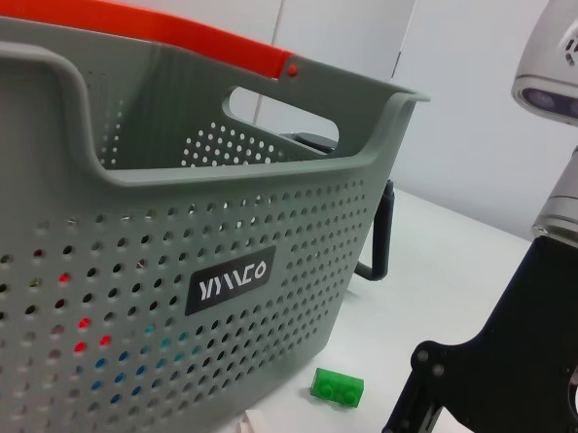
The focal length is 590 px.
> Tell me the distance between the camera and the surface at (263, 257).
283 mm
> Of the two, the surface at (236, 52) and the surface at (121, 269), which one is farther back?
the surface at (236, 52)
> Depth comparison between the surface at (388, 226) and the surface at (477, 72): which is farther?
the surface at (477, 72)
> Report the depth value at the surface at (18, 364).
195 mm
> Does the surface at (565, 279) sit beyond the 100 mm mark from the camera?
yes
> how far is it the surface at (18, 364) to the surface at (477, 72)
856 mm
